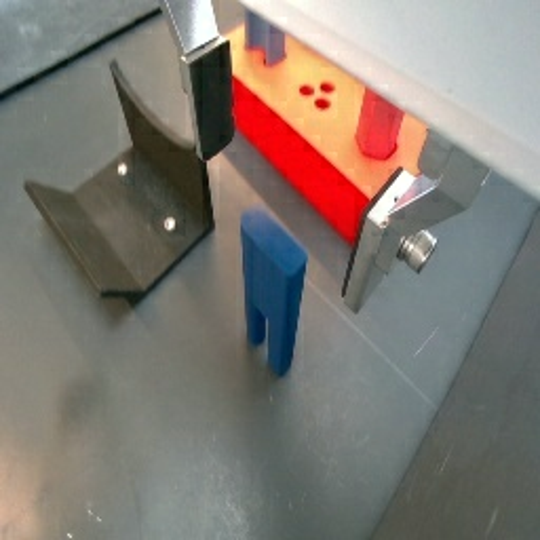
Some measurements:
- 3D dist the spot at pixel (277, 218) to the spot at pixel (186, 498) (cm): 18.6
- the spot at pixel (277, 218) behind the spot at pixel (186, 498) (depth) (cm): 10.0
- the spot at pixel (387, 414) depth (from camera) (cm): 22.9
